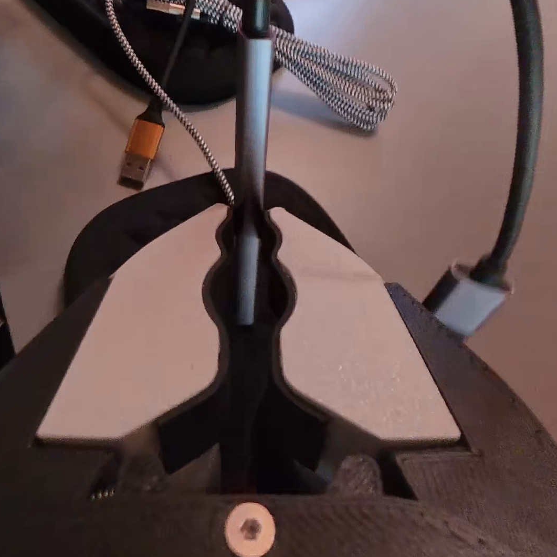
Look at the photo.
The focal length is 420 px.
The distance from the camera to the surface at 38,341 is 0.078 m.
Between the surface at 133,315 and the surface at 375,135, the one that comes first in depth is the surface at 133,315.
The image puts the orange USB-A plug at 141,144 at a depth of 0.196 m.
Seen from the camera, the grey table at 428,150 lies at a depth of 0.268 m.
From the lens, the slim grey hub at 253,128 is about 0.112 m away.
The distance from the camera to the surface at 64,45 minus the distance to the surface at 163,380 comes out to 0.146 m.
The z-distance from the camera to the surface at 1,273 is 0.167 m.
